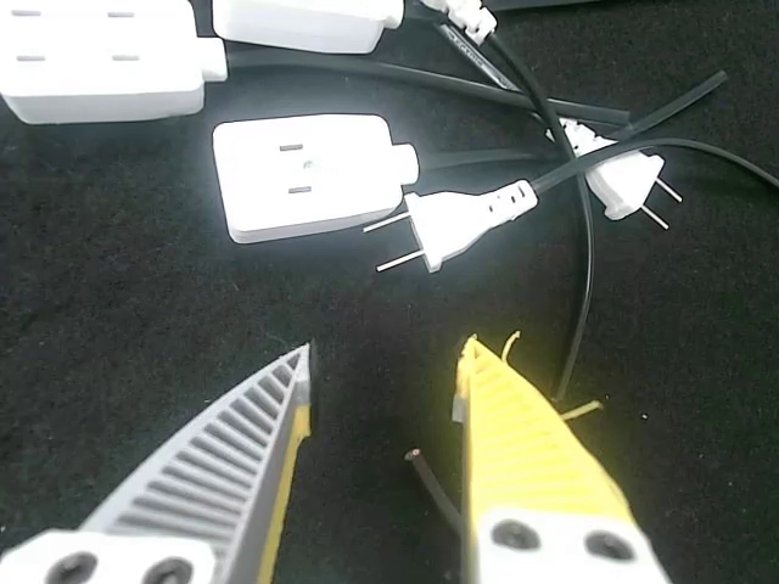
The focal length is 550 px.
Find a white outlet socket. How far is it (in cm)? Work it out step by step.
Location: (306, 174)
Opposite edges: (219, 185), (417, 157)
Span in the image = √((417 - 219)² + (185 - 157)²) = 200 px
Physical span ≈ 5.6 cm
Distance = focal length × physical span / span in the image = 550 × 5.6 / 200 = 15.4 cm
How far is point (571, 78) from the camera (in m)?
0.20
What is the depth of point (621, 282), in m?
0.19
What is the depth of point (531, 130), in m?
0.19
